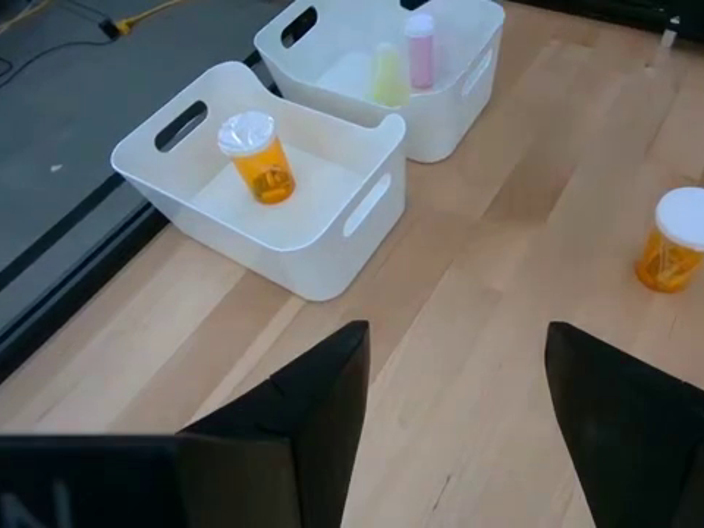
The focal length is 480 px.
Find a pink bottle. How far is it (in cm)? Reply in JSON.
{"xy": [420, 24], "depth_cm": 43.7}
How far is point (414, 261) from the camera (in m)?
0.375
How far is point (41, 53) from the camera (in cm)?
237.1
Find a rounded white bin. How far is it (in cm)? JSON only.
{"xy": [339, 217], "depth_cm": 30.5}
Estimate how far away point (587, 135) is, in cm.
43.6
